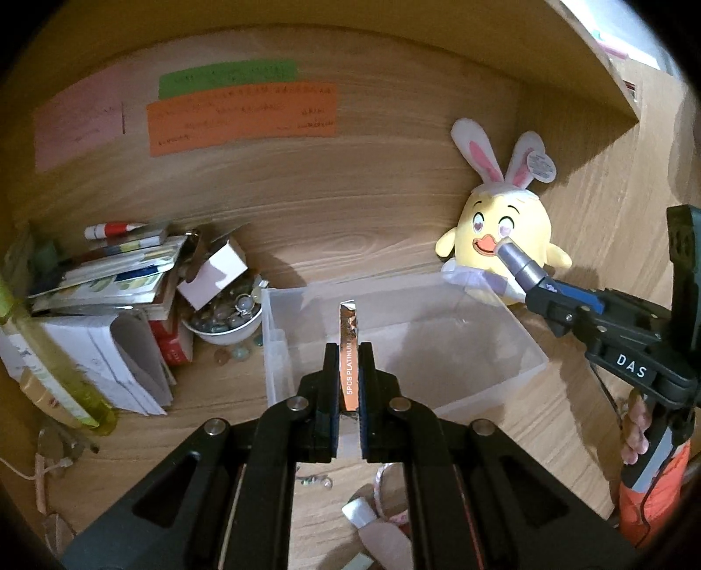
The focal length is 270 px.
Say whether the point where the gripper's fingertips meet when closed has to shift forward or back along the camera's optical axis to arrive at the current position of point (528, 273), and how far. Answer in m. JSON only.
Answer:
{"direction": "forward", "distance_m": 0.039}

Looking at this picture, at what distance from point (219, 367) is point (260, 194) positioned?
20.3 cm

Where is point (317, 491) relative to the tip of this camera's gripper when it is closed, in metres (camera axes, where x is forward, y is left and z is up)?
(0.048, 0.027, -0.143)

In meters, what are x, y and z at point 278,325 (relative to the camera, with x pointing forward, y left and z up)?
(0.288, 0.078, -0.046)

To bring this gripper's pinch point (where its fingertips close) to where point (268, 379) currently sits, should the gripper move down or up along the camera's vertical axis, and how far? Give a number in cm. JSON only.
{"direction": "down", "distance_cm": 3.6}

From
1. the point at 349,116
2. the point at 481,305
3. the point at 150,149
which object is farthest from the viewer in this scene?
the point at 481,305

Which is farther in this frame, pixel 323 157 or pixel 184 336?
pixel 323 157

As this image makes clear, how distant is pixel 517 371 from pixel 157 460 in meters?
0.390

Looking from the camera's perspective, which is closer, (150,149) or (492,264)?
(150,149)

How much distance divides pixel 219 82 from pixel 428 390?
0.390 metres

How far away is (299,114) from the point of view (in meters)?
0.246

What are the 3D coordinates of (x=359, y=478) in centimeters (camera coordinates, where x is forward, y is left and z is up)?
(19.1, -0.9, -17.0)

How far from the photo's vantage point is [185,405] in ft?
0.733

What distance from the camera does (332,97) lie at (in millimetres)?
246

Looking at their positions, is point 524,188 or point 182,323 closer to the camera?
point 182,323

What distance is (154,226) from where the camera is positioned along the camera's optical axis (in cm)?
24.3

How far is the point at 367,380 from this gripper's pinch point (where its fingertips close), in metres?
0.042

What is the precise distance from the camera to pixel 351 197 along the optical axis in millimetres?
333

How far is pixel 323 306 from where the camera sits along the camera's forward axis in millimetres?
289

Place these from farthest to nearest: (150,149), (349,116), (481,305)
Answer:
1. (481,305)
2. (349,116)
3. (150,149)

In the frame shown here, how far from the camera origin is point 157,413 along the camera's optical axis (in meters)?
0.202

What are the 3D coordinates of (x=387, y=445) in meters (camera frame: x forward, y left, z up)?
(0.063, -0.010, -0.044)

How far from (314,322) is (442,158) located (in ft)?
0.935

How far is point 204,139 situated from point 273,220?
131 mm

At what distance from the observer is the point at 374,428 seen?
0.226ft

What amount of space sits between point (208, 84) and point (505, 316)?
0.406m

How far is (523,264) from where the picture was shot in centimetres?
17.3
